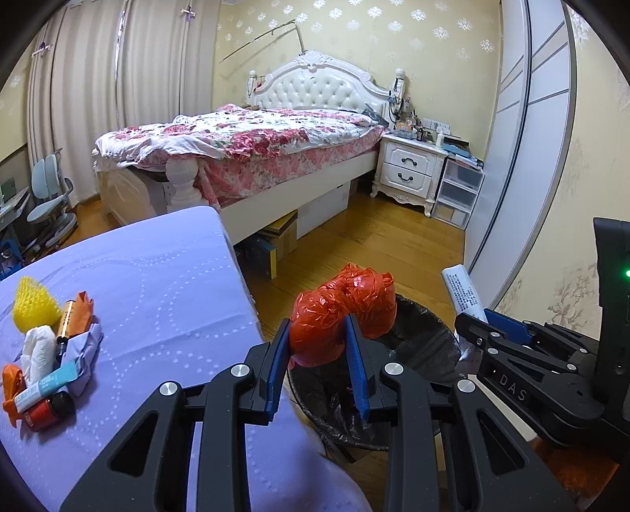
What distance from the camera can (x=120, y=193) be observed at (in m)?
1.050

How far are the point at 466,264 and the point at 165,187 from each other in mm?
1538

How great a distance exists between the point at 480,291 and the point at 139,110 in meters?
3.365

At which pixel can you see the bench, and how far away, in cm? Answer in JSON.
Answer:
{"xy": [158, 276], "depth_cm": 22.3}

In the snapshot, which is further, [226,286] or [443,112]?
[443,112]

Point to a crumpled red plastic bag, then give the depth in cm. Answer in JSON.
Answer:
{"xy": [343, 311], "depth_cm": 11.7}

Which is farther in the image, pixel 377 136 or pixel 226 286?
pixel 377 136

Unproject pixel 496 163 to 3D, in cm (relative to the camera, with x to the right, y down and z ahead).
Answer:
(110.7, -62.3, 108.1)

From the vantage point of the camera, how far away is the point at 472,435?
0.043m

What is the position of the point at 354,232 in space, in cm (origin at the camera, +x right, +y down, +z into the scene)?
(23.7, -19.7, 147.2)

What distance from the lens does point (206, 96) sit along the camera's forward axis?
2.377 metres

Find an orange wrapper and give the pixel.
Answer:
(81, 315)

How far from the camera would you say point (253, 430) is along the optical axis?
0.397 feet

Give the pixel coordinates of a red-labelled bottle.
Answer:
[49,410]

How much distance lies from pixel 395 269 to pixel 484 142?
151.8 centimetres

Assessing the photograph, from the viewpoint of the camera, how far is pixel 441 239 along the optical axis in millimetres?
1524

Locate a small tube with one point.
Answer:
(45, 388)

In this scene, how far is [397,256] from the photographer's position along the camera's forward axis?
1319mm

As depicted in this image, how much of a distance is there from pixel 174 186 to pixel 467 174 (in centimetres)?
185.3

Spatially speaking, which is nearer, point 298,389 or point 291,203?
point 298,389

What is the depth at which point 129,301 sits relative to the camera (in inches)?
7.52

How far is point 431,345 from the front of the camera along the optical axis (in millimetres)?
360
